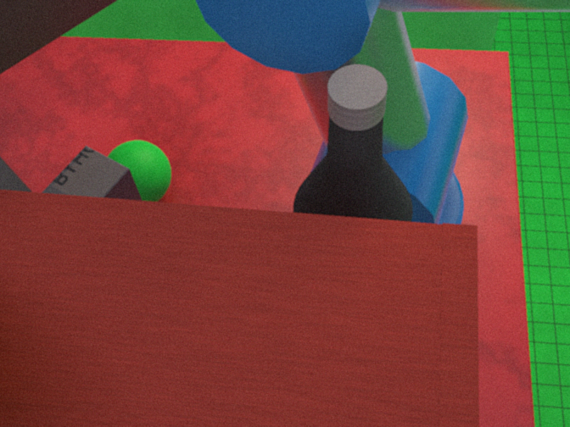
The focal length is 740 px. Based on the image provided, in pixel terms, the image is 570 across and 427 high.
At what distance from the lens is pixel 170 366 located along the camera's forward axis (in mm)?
336

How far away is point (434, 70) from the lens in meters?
0.589

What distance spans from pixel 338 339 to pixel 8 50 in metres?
0.463

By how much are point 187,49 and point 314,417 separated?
57.4cm

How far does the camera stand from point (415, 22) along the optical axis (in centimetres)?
93.4

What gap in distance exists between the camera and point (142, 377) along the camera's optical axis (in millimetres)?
333

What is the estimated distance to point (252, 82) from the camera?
2.568 ft

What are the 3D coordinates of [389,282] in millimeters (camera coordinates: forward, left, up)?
(352, -49, -33)

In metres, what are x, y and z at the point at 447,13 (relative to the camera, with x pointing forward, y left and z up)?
(0.916, -0.200, 0.246)

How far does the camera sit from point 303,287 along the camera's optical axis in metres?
0.353

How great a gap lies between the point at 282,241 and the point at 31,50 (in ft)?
1.365

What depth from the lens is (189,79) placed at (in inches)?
31.12

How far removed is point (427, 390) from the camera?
0.323 meters

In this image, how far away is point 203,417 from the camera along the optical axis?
0.322 meters

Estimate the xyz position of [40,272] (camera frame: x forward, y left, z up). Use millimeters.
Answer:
(365, 120, -29)
